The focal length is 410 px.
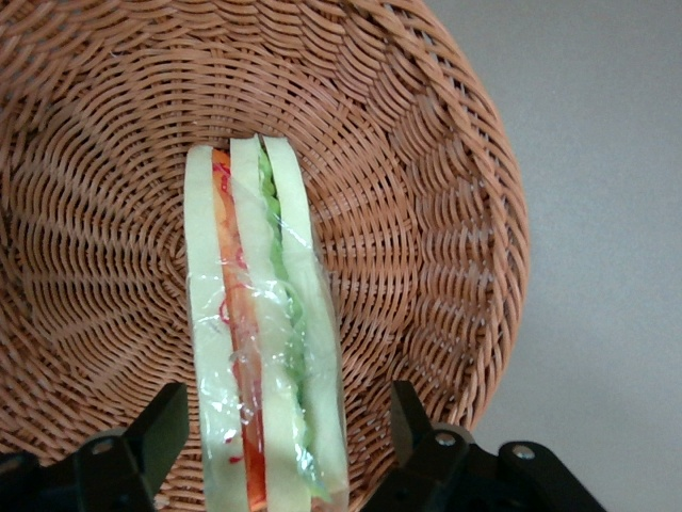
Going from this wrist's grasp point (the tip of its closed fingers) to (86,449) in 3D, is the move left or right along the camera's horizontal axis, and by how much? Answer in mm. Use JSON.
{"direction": "left", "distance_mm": 55}

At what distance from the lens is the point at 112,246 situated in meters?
0.21

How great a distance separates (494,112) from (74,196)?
20.3 cm

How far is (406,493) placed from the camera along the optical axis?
8.4 cm

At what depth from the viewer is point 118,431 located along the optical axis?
0.12 meters

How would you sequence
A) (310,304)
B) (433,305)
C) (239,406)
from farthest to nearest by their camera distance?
1. (433,305)
2. (310,304)
3. (239,406)

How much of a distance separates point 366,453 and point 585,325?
0.15 m

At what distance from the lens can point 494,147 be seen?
164 millimetres

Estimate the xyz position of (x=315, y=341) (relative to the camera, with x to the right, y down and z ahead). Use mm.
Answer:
(-10, 28, 144)

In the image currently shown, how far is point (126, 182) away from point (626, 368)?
0.989ft

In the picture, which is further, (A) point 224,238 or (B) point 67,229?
(B) point 67,229

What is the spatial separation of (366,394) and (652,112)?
0.21m

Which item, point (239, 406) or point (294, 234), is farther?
point (294, 234)

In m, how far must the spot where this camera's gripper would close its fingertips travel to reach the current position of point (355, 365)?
0.07

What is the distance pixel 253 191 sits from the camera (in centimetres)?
16.8

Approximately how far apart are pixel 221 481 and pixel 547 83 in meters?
0.23

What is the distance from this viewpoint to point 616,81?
0.21 m

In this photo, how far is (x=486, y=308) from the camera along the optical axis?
0.18 metres

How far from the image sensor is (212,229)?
15.6cm

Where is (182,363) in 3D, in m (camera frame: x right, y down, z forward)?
(-0.091, 0.057, 0.232)

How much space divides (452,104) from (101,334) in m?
0.21

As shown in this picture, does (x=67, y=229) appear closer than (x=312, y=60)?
No

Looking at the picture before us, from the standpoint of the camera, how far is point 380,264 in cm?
21.4

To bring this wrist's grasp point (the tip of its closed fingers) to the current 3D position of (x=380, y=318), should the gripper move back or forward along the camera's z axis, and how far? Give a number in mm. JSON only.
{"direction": "forward", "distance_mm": 58}

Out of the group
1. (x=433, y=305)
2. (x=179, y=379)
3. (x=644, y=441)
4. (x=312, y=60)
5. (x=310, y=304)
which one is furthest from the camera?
(x=644, y=441)

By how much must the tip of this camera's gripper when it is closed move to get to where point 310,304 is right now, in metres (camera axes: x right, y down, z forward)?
(0.000, -0.037, -0.015)

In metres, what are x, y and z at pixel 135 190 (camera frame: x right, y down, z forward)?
(-0.106, -0.036, 0.210)
